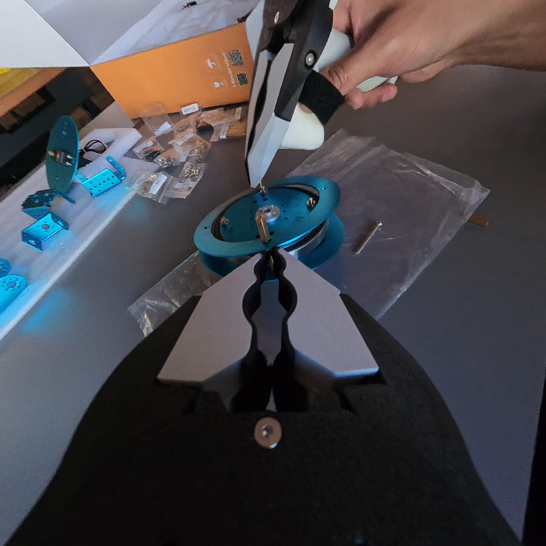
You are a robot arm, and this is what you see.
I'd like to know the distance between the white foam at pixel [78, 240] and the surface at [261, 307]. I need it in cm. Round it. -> 27 centimetres.
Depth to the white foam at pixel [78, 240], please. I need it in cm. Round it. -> 30 centimetres.
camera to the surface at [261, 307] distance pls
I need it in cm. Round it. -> 20 centimetres.
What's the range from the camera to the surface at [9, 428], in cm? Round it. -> 20 centimetres.
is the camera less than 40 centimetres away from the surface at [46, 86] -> No.
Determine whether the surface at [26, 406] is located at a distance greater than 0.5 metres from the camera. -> No.
